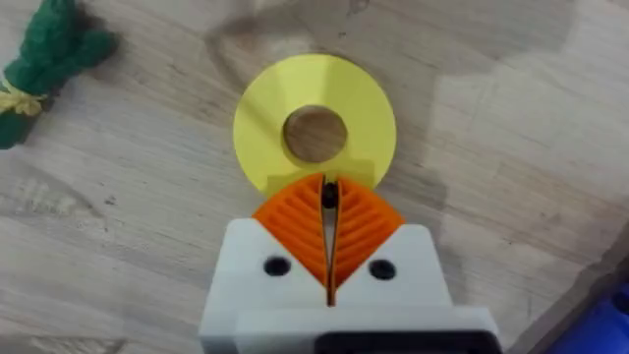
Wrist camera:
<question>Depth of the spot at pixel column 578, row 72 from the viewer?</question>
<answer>Looks like 20.4 centimetres.</answer>
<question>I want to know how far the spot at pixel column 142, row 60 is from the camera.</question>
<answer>20.4 centimetres or so.</answer>
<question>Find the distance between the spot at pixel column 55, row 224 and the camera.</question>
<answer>It's about 23.5 centimetres away.</answer>
